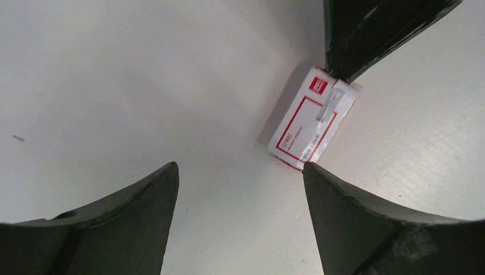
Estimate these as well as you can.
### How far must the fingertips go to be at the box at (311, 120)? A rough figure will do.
6 cm from the fingertips.

